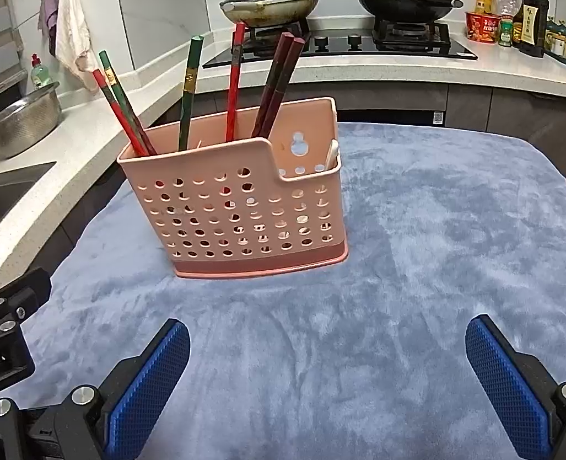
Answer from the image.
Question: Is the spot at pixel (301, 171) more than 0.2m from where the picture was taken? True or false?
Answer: true

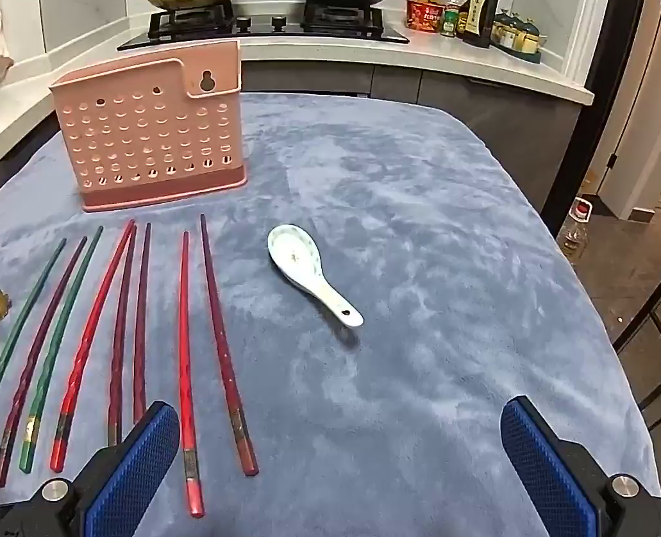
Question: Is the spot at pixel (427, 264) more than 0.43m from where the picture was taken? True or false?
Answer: false

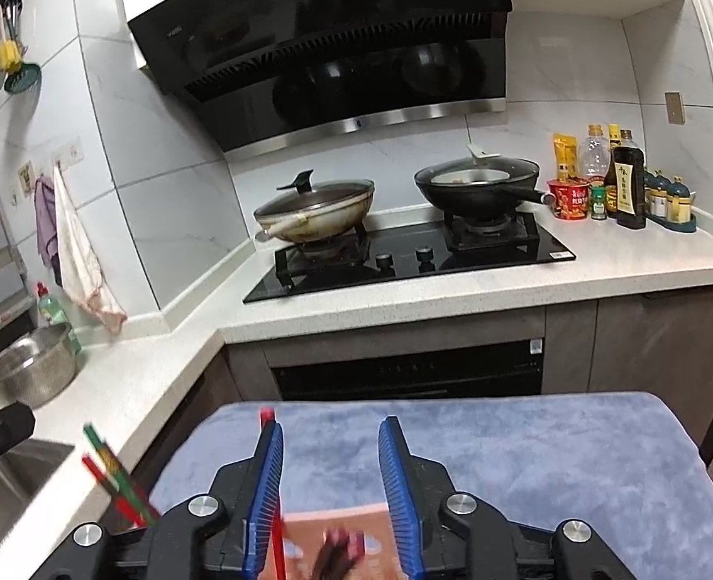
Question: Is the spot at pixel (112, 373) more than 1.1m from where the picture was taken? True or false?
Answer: false

